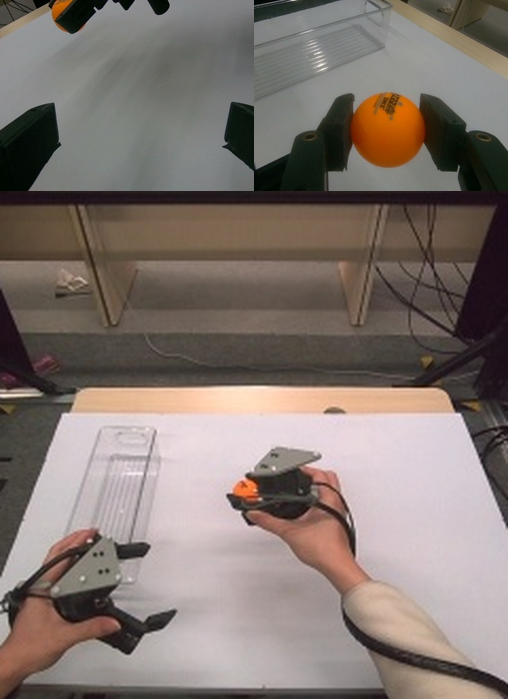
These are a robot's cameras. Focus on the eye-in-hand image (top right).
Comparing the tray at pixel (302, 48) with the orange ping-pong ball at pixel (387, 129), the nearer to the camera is the orange ping-pong ball.
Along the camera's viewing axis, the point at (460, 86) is 271 millimeters out.
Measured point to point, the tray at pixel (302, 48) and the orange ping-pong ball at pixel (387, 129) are 274 millimeters apart.
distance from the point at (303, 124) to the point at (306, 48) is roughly 146 millimeters
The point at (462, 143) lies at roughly 71 millimeters from the camera.
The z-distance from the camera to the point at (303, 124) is 202 millimeters.
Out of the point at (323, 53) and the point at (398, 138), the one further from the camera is the point at (323, 53).
